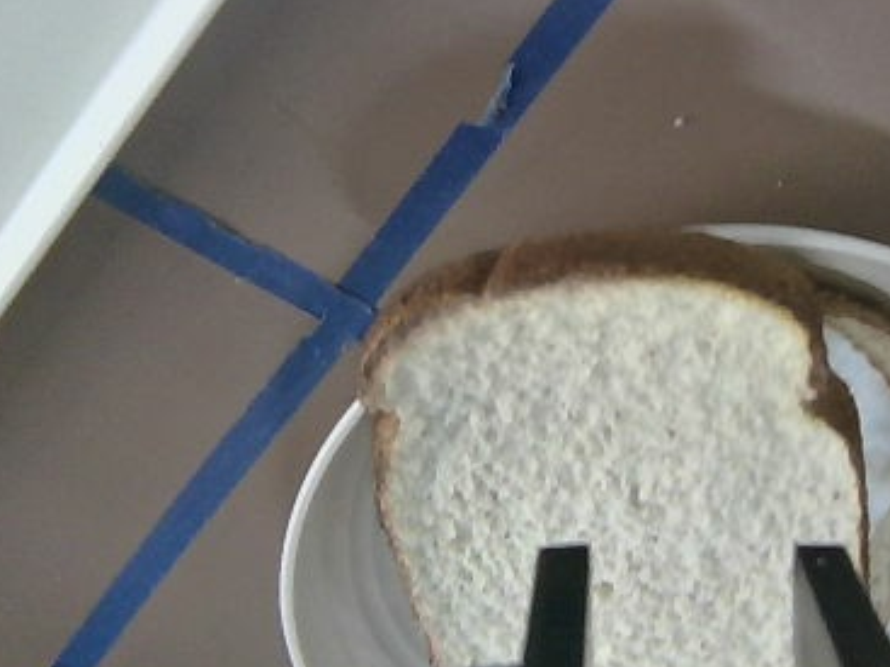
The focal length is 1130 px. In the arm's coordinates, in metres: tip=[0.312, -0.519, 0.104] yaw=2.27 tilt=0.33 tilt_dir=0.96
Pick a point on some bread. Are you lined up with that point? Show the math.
Bread: at (622, 391)
Going straight down, the gripper lands at: (641, 379)
Error right in the image ≈ -0.004 m
Error up in the image ≈ -0.003 m
Image right, in the arm's axes = (cos(yaw), sin(yaw)) = (cos(2.27), sin(2.27)) = (-0.644, 0.765)
Image up, in the arm's axes = (-sin(yaw), cos(yaw)) = (-0.765, -0.644)
Move = error right × image right + error up × image up = -0.004 × (-0.644, 0.765) + (-0.003) × (-0.765, -0.644) = (0.005, -0.001) m
New position = tip + move = (0.312, -0.519) + (0.005, -0.001) = (0.317, -0.520) m
Length of the move = √(0.005² + (-0.001)²) = 0.005 m
Lined up (within 0.02 m)? 0.005 < 0.02, so yes
